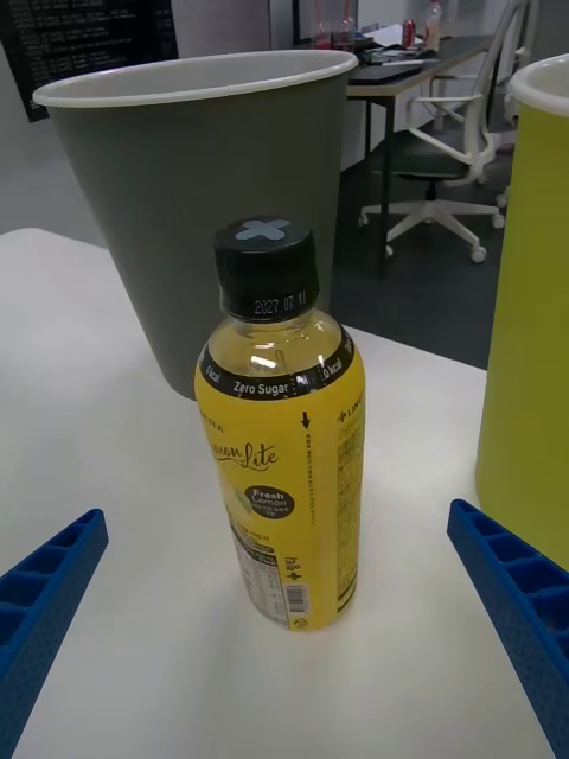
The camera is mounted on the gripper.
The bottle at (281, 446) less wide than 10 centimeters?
yes
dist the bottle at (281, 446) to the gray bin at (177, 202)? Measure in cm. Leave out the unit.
18
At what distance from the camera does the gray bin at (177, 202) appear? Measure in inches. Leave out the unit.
11
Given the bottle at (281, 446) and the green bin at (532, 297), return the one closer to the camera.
bottle
